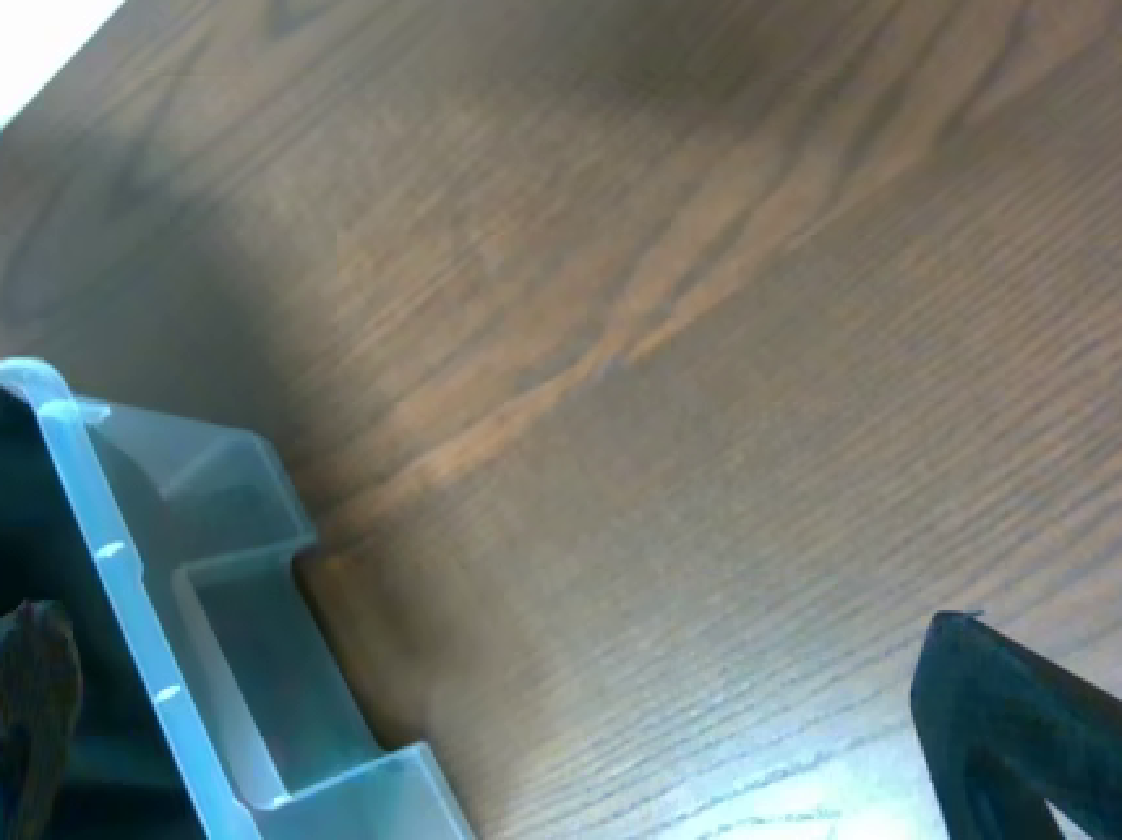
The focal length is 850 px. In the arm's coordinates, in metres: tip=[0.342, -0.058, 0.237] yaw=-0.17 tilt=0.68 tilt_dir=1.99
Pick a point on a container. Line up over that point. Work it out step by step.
Container: pixel (176, 483)
Spot straight below the gripper: (766, 536)
Gap right in the image ≈ -0.216 m
Gap up in the image ≈ 0.018 m
Image right, in the arm's axes = (cos(yaw), sin(yaw)) = (cos(-0.17), sin(-0.17)) = (0.986, -0.169)
Image up, in the arm's axes = (-sin(yaw), cos(yaw)) = (0.169, 0.986)
Move = gap right * image right + gap up * image up = -0.216 * (0.986, -0.169) + 0.018 * (0.169, 0.986) = (-0.210, 0.054) m
New position = tip + move = (0.342, -0.058) + (-0.210, 0.054) = (0.132, -0.004) m
Length of the move = sqrt((-0.210)^2 + 0.054^2) = 0.217 m
Lined up to begin with (within 0.02 m)? 0.217 >= 0.02, so no
